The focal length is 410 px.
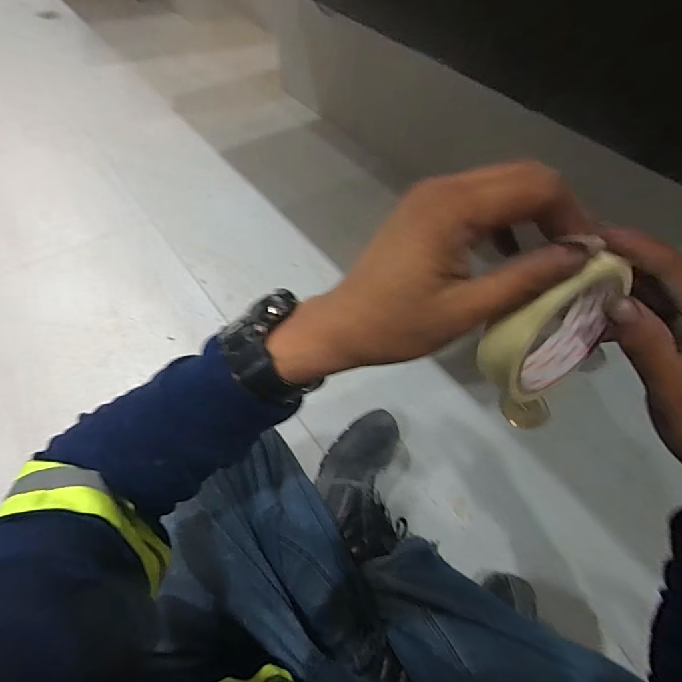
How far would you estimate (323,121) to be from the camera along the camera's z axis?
55.62 inches

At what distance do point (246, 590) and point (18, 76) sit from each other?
2215 millimetres

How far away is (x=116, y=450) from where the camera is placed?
0.888 ft

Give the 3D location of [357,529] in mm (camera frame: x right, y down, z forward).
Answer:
(25, 278, 608)

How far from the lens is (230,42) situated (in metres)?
1.999

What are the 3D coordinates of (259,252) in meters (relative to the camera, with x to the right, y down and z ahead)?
(-0.214, -0.233, 1.081)

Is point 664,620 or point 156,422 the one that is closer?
point 156,422

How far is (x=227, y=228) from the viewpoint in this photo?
111.9 cm

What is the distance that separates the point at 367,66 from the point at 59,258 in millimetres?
1010

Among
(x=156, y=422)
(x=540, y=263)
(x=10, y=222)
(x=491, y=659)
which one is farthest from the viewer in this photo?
(x=10, y=222)

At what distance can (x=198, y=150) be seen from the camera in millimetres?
1303

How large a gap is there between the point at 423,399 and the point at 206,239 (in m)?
0.713

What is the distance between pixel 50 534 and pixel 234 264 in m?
0.919

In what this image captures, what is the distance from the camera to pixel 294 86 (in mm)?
1500

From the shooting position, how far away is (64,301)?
0.977 m

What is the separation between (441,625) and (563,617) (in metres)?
0.293

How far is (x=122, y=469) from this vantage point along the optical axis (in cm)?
27.1

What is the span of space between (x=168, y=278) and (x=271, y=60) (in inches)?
43.94

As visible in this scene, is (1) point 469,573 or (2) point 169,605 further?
(1) point 469,573

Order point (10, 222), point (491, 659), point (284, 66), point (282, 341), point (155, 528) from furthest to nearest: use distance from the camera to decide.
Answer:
point (284, 66)
point (10, 222)
point (491, 659)
point (155, 528)
point (282, 341)

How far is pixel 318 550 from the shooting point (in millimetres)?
510

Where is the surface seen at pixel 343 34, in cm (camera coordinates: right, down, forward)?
(0.9, -92.0, 123.8)

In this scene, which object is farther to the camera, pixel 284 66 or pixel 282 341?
pixel 284 66
